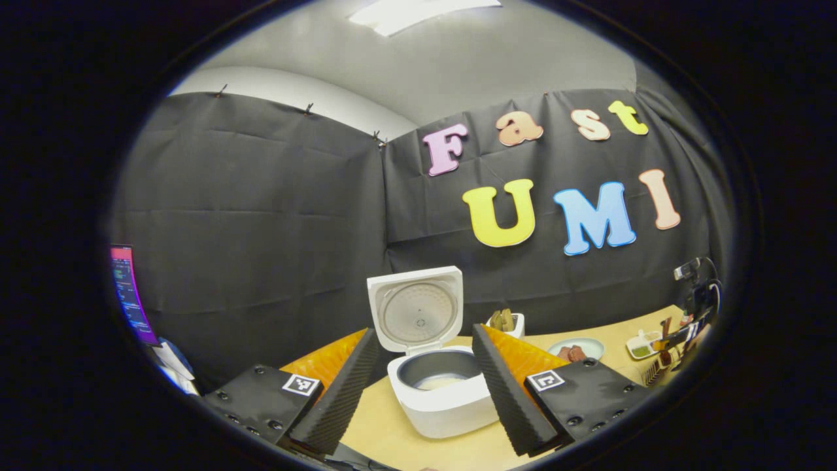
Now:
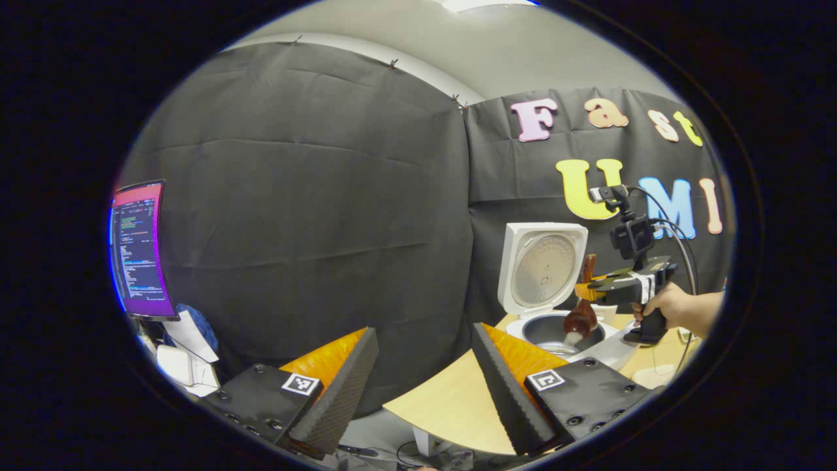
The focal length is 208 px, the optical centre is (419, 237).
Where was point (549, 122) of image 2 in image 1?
[458, 150]
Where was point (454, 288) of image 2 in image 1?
hidden
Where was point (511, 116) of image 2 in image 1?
[423, 149]
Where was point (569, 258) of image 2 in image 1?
[445, 300]
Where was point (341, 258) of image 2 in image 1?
[266, 307]
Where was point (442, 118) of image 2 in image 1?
[358, 161]
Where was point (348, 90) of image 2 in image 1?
[263, 149]
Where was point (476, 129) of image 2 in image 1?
[391, 168]
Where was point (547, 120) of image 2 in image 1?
[456, 148]
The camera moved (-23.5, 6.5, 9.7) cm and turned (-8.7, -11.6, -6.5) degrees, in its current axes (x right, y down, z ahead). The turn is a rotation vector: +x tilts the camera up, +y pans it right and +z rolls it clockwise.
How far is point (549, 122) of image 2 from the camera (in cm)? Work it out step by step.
Match in image 1: (458, 150)
Lens distortion: too large to triangulate
Estimated depth ≈ 86.1 cm
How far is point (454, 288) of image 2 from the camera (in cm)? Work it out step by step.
Match in image 1: hidden, so can't triangulate
Estimated depth ≈ 109.6 cm
